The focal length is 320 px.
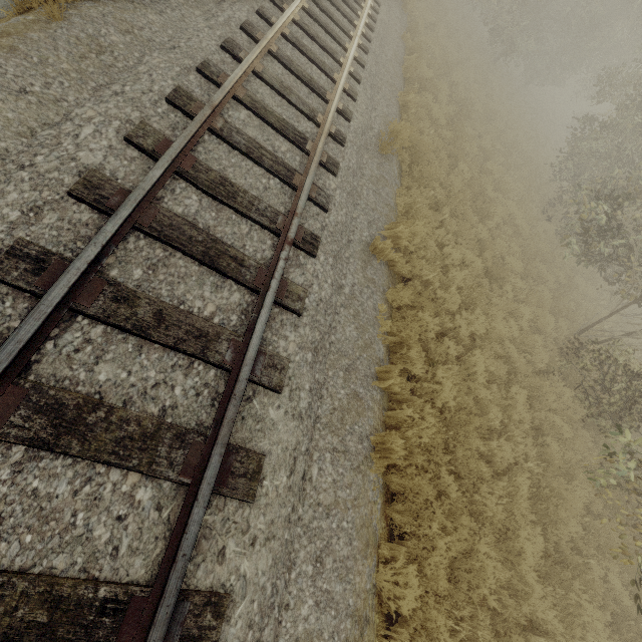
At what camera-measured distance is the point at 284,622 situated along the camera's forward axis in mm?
2680

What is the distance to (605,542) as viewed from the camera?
19.9ft

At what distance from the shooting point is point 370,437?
4.00m

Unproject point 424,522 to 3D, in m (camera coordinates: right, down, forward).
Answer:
(1.34, 2.60, 4.16)

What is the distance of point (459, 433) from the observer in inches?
198

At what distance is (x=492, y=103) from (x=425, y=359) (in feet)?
59.9

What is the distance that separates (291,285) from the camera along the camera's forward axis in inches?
154

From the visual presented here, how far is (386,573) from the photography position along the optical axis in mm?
3570

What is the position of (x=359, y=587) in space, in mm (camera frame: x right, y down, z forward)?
(386, 2662, 3209)

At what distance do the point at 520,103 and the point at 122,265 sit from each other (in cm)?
3009

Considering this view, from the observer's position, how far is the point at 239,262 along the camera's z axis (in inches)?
142

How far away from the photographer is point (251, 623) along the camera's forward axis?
2449mm

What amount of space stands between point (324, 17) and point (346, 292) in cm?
808

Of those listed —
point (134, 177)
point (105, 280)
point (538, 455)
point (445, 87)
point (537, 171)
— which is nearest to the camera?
point (105, 280)

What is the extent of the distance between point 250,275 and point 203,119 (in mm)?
2069

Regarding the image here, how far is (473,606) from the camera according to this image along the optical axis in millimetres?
4160

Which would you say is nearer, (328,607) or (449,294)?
(328,607)

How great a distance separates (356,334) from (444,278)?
3.78m

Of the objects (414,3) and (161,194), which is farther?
(414,3)

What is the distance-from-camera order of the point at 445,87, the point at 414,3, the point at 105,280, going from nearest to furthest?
the point at 105,280 < the point at 445,87 < the point at 414,3

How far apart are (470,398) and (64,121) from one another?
6839 millimetres

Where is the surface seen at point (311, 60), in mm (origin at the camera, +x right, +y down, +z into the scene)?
(-199, -5442, 6711)

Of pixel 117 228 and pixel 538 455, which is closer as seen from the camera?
pixel 117 228
